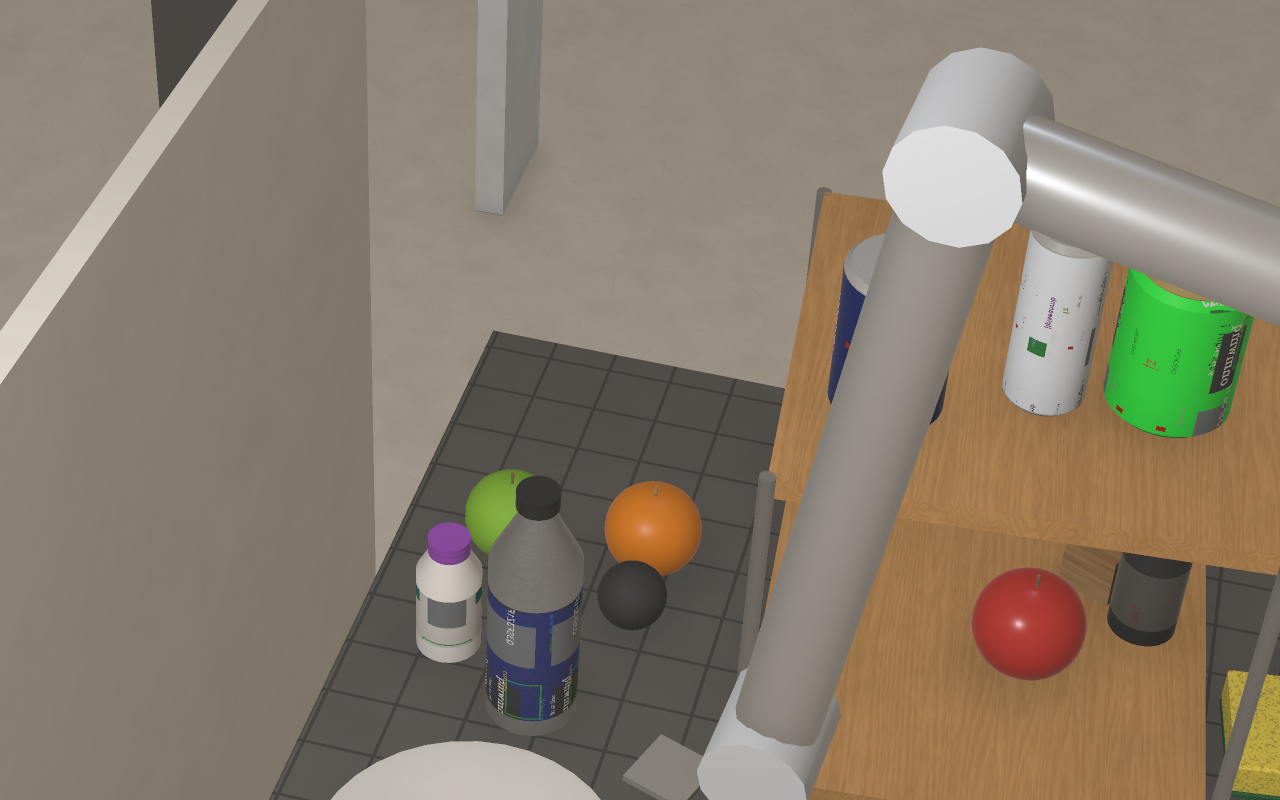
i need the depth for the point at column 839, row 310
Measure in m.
1.61 meters from the camera.
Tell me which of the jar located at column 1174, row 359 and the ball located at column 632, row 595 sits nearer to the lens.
The jar, by the look of it.
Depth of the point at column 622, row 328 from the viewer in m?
I'd estimate 3.34 meters.
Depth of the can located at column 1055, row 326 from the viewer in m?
Approximately 1.61 meters.
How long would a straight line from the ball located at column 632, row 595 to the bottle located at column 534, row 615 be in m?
Around 0.14 meters.
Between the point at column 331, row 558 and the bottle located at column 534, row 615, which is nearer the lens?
Closer: the bottle located at column 534, row 615
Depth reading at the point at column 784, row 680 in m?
Looks like 1.51 meters.
